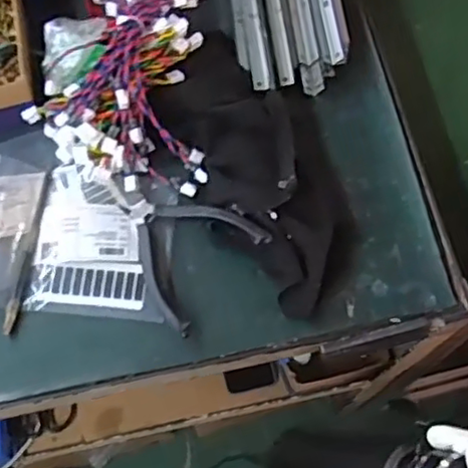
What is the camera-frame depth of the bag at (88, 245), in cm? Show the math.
Edges: (74, 169), (75, 313)
Actual size parallel to the image plane ≈ 14.0 cm
Size in pixels = sqrt((75 - 74)^2 + (313 - 169)^2) = 144 px
Focal length ≈ 630 px
Distance = focal length * actual size / size in pixels = 630 * 14.0 / 144 = 61.2 cm
